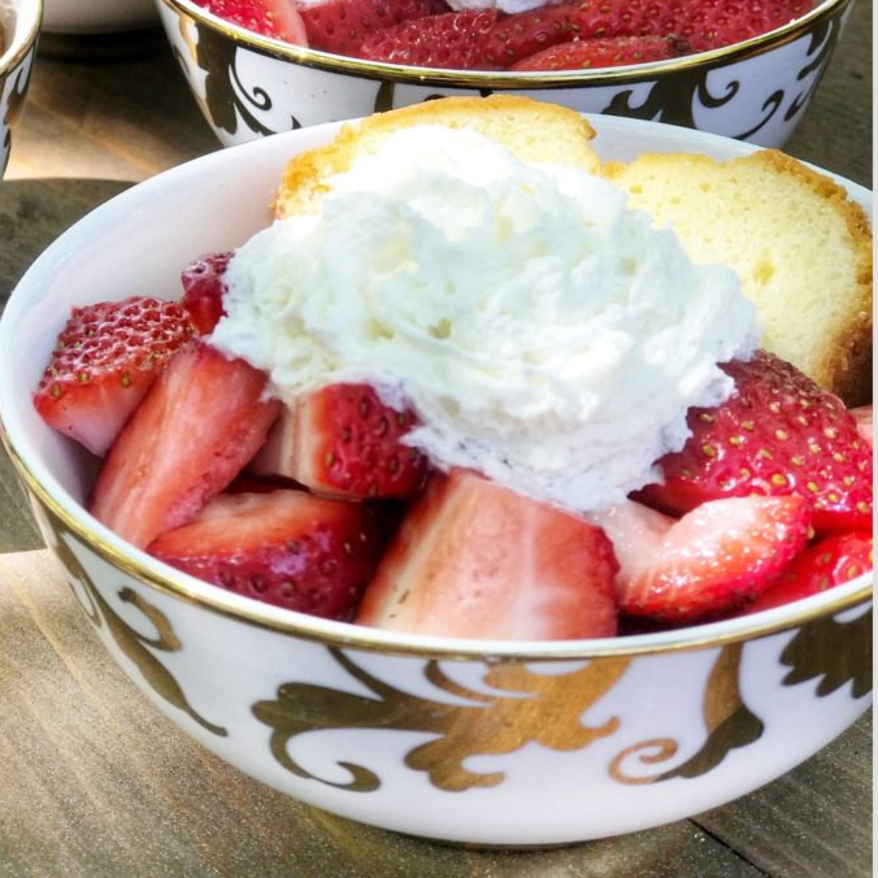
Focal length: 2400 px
what depth is the cream swirl peak at (495, 313) at

About 29.4 cm

